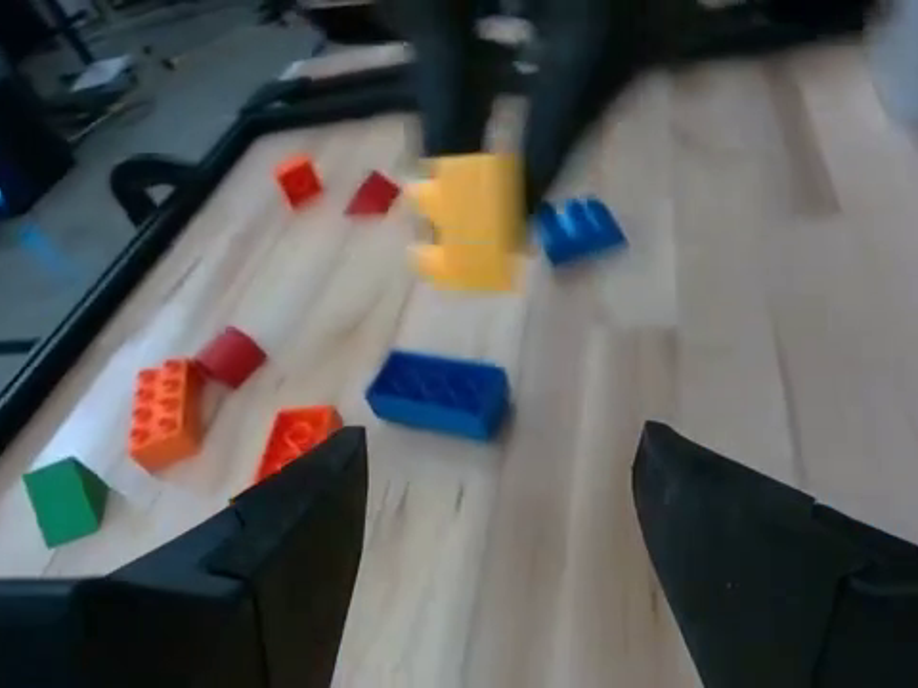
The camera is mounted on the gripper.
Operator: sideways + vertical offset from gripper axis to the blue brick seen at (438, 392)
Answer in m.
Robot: Left by 0.011 m; down by 0.065 m
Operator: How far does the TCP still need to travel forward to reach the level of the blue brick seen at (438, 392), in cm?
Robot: 17.6 cm
